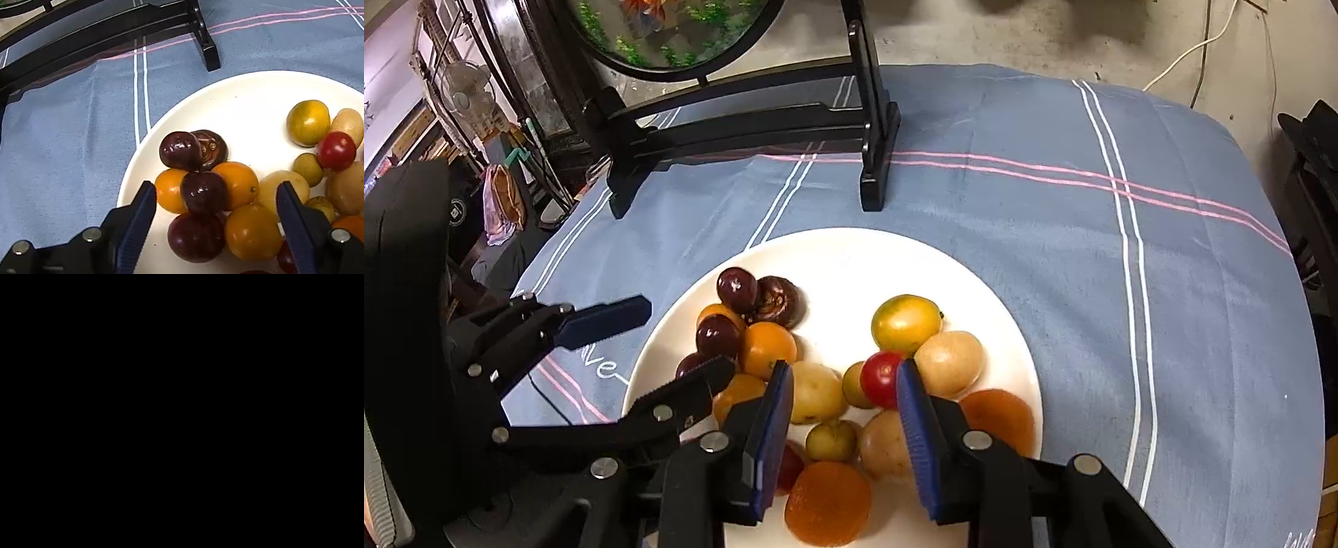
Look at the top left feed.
Need to know the nearer one: the dark plum at (203, 191) or the white plate at (249, 92).
[A] the white plate [B] the dark plum
[B] the dark plum
Need to know the nearer one: the red tomato at (337, 149) or the black stand at (90, 32).
[A] the red tomato [B] the black stand
[A] the red tomato
Determine the physical width of the dark plum at (203, 191).
[A] 6.2 cm [B] 3.0 cm
[B] 3.0 cm
Now find how far the dark plum at (203, 191) is from the white plate at (249, 92).
[A] 6.5 cm [B] 11.5 cm [C] 3.7 cm
[B] 11.5 cm
